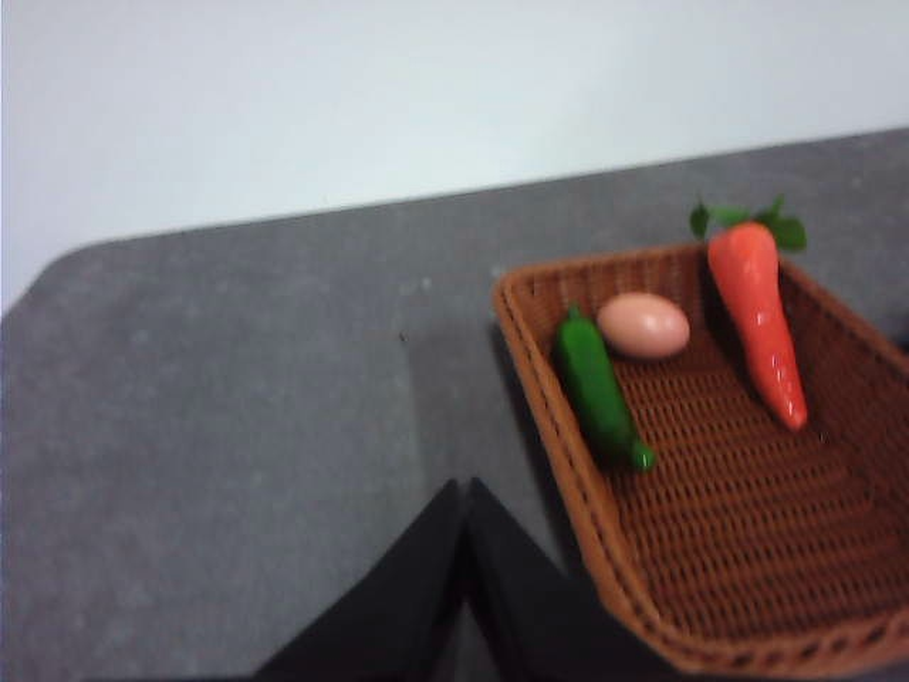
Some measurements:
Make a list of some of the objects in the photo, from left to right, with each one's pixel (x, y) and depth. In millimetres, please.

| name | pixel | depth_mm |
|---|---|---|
| green cucumber | [581, 360] | 388 |
| red chili pepper | [743, 262] | 408 |
| brown wooden tray | [753, 546] | 312 |

